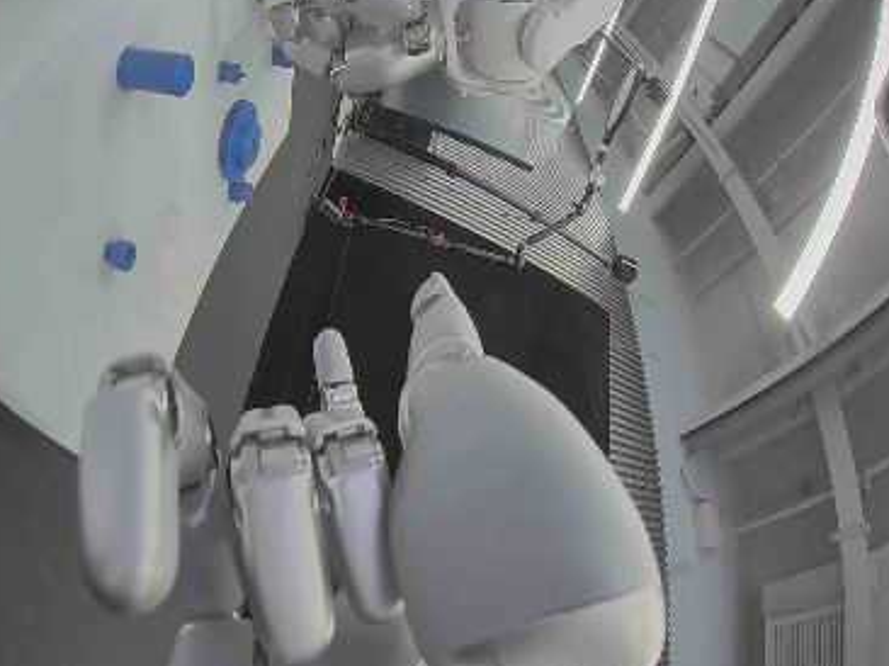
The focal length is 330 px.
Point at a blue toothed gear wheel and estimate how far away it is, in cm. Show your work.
Location: (241, 130)
Endpoints: (240, 100), (240, 181)
Apparent size = 181 - 100 = 81 px
Physical size ≈ 5.9 cm
Depth = focal length * physical size / apparent size = 330 * 5.9 / 81 = 24.0 cm
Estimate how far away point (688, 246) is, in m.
2.402
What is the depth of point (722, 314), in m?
2.033
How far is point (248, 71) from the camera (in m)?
0.221
